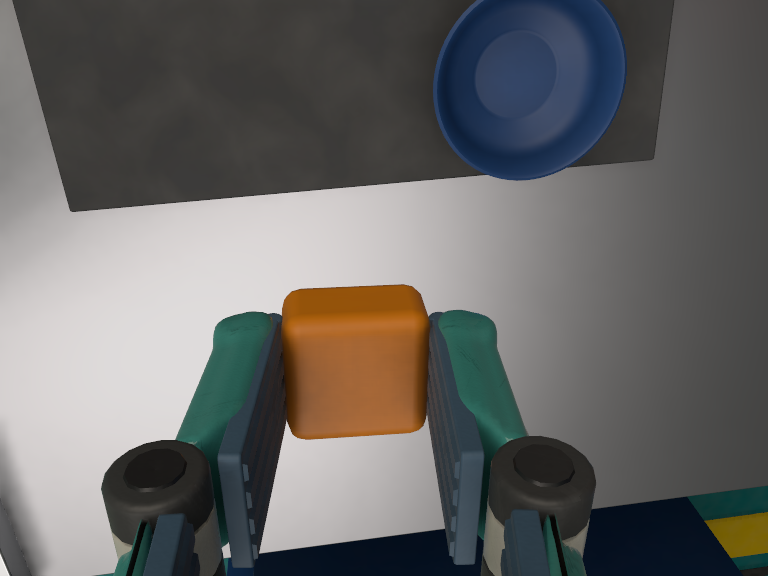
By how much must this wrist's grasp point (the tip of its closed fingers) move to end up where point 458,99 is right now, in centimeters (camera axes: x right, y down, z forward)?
(4.9, -13.3, 27.2)

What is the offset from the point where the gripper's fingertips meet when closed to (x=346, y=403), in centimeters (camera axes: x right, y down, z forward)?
(-0.2, 0.1, 0.8)

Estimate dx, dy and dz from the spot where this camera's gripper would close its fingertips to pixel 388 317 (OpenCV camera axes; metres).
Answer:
(0.006, -0.017, 0.002)

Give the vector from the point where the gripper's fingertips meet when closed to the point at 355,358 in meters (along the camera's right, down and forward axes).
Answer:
(0.000, -0.008, 0.003)

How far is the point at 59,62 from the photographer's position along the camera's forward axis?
0.382 meters

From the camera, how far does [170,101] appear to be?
398 mm

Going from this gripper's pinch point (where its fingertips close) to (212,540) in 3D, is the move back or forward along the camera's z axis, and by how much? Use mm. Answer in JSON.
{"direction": "back", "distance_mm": 32}

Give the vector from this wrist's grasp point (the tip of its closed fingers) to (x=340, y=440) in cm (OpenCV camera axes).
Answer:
(-2.8, 9.4, 39.5)

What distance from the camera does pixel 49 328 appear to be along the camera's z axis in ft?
1.505

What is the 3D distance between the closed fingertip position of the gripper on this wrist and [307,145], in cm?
30.7

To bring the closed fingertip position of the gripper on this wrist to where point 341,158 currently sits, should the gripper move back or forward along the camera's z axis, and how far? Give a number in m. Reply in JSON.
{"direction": "forward", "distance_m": 0.291}

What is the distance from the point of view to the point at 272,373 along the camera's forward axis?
5.00 inches

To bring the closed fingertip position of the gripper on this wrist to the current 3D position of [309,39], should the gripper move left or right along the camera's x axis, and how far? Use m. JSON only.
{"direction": "left", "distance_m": 0.037}

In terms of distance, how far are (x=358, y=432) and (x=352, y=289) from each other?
3.0 cm

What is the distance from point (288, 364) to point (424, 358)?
0.027m

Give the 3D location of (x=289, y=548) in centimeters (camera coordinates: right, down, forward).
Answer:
(-7.8, 21.5, 57.3)

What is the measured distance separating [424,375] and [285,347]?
29 millimetres

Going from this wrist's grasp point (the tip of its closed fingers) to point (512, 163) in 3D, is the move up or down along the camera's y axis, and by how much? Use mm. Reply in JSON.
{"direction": "up", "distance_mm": 97}

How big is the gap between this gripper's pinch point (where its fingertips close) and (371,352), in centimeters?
1.0

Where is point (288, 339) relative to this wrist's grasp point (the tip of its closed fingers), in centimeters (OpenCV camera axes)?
(-1.3, -1.2, 0.0)
